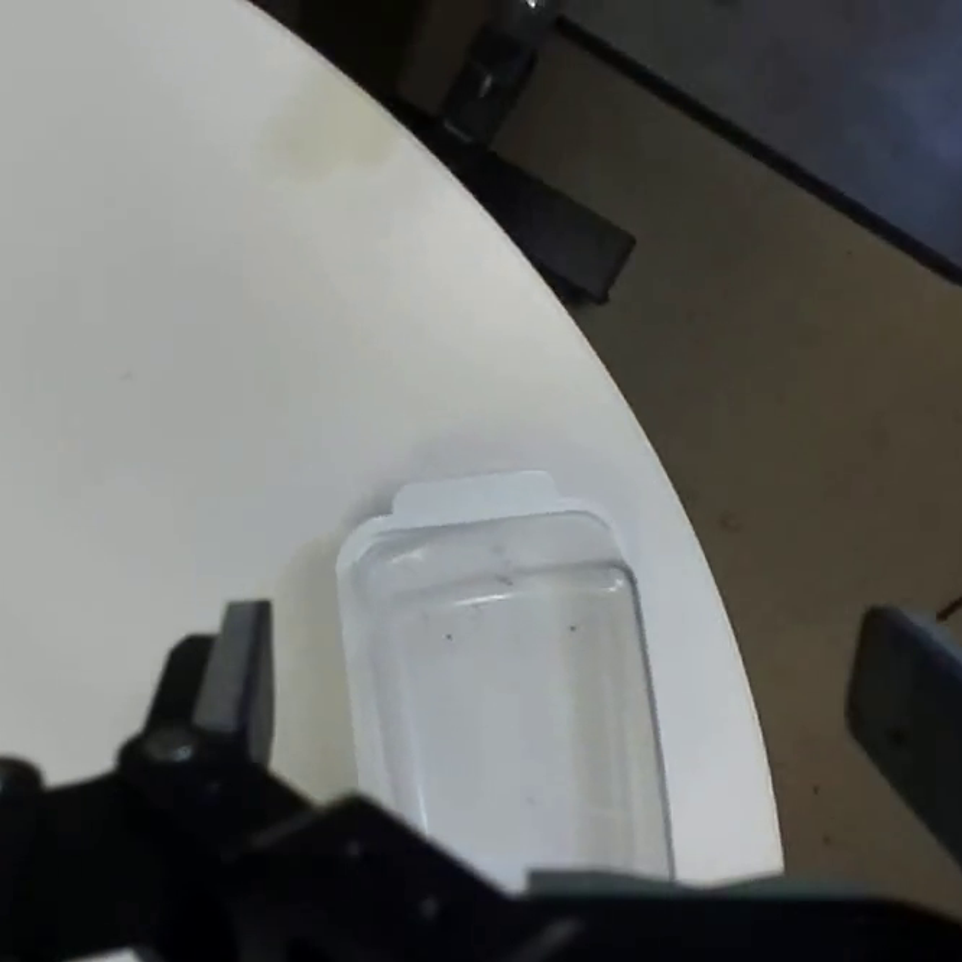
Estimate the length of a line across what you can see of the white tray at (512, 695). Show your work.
Actual size ≈ 11.0 cm
Edge pixels: (350, 702), (647, 668)
Size in pixels = √((647 − 350)² + (702 − 668)²) = 299 px
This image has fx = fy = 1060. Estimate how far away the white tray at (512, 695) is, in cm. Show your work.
Depth = focal length × actual size ÷ size in pixels = 1060 × 11.0 ÷ 299 = 39.0 cm
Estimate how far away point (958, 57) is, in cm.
36.4
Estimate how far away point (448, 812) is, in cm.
39.9
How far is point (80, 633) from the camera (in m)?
0.391
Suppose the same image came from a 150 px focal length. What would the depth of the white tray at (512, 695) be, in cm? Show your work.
Depth = focal length × actual size ÷ size in pixels = 150 × 11.0 ÷ 299 = 5.5 cm
